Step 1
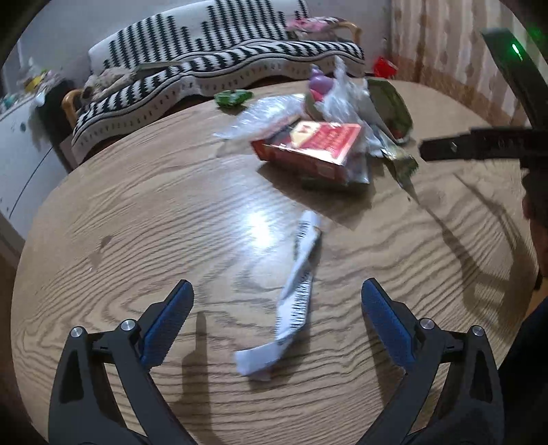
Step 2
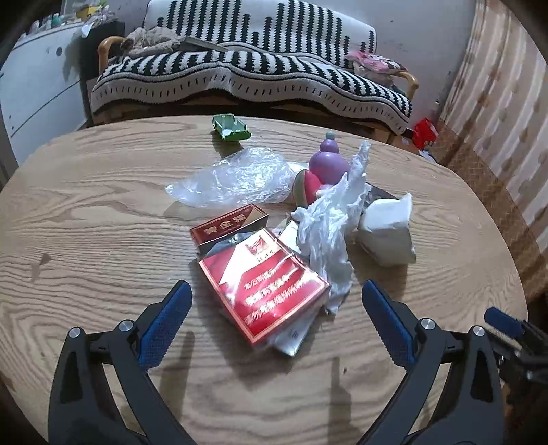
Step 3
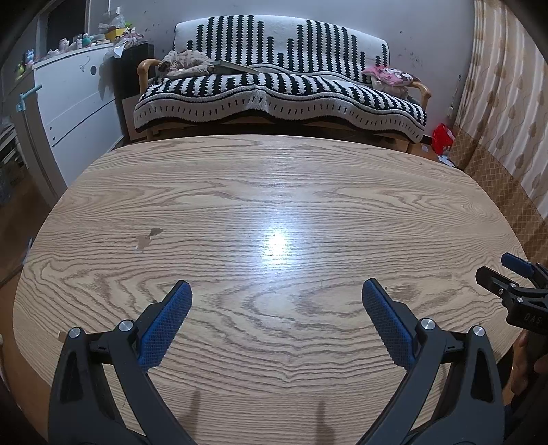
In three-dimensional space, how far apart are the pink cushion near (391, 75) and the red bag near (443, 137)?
~50.6 inches
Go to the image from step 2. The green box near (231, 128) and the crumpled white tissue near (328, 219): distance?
~7.2 inches
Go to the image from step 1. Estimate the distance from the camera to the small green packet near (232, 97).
~11.3 inches
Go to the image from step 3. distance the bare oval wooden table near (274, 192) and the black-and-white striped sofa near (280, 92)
~29.6 inches
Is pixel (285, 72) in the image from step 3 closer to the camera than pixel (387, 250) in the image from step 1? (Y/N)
N
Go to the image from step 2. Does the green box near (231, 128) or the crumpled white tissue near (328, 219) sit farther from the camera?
the green box
